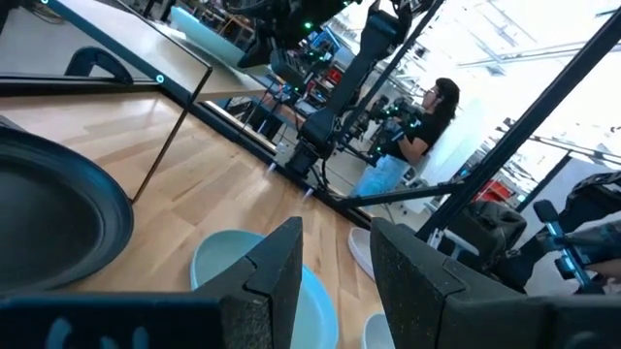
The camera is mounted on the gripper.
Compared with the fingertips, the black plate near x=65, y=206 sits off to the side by 24 cm left.
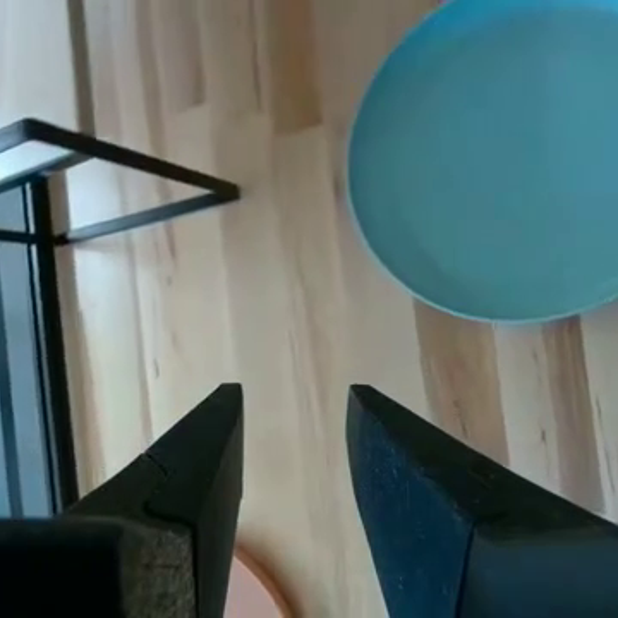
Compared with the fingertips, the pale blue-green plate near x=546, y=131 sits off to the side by 15 cm right.
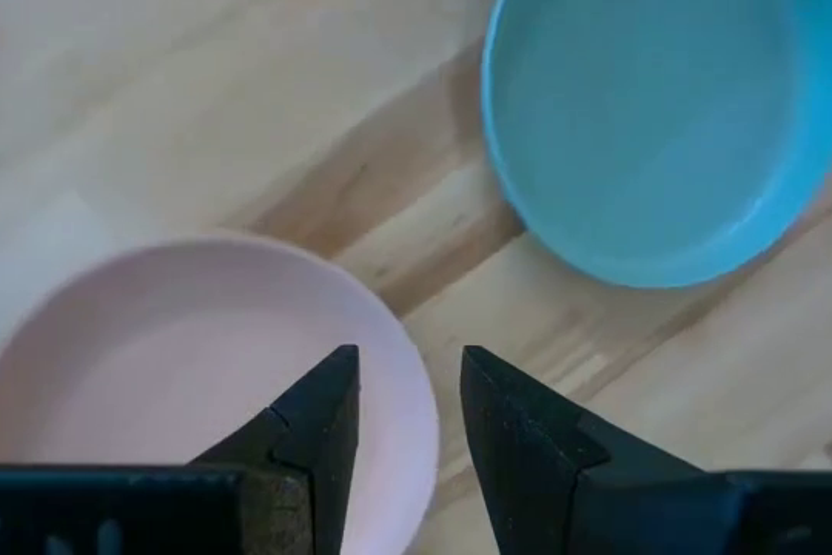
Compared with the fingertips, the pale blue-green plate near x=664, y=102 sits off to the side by 13 cm right.
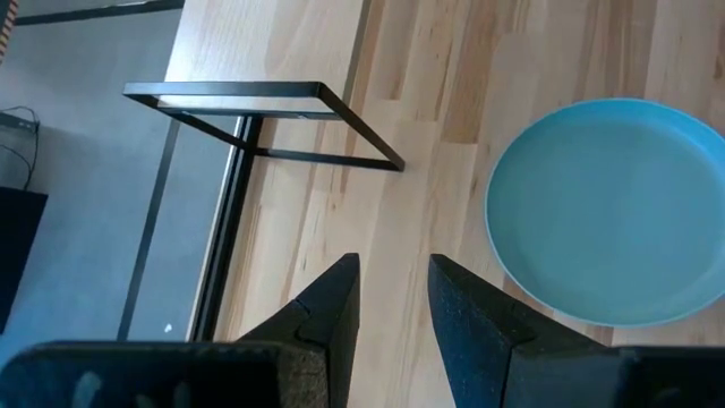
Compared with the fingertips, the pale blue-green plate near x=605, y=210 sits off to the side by 19 cm right.
